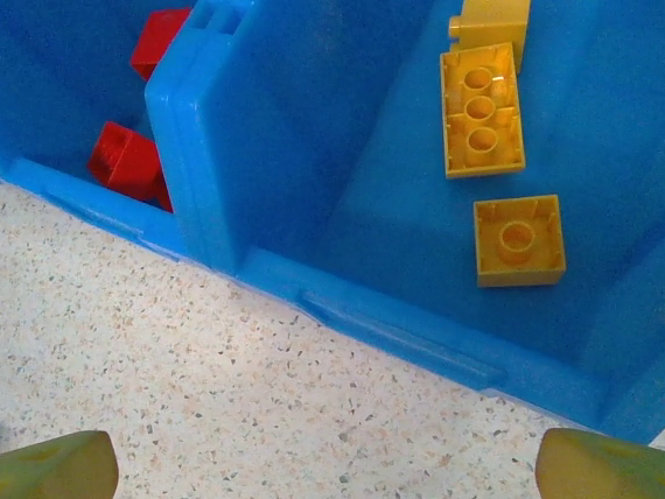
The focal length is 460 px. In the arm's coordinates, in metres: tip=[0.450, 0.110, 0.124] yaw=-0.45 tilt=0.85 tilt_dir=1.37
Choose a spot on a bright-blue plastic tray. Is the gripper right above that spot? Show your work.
Bright-blue plastic tray: pixel (291, 111)
Spot straight below the gripper: (394, 453)
Offset right in the picture ≈ -0.021 m
Offset up in the picture ≈ 0.120 m
Picture right, in the arm's axes = (cos(yaw), sin(yaw)) = (cos(-0.45), sin(-0.45)) = (0.900, -0.435)
Picture up, in the arm's axes = (-sin(yaw), cos(yaw)) = (0.435, 0.900)
Move = offset right × picture right + offset up × picture up = -0.021 × (0.900, -0.435) + 0.120 × (0.435, 0.900) = (0.033, 0.117) m
New position = tip + move = (0.450, 0.110) + (0.033, 0.117) = (0.483, 0.227) m
Length of the move = √(0.033² + 0.117²) = 0.122 m
Lined up (within 0.02 m)? 0.122 ≥ 0.02, so no
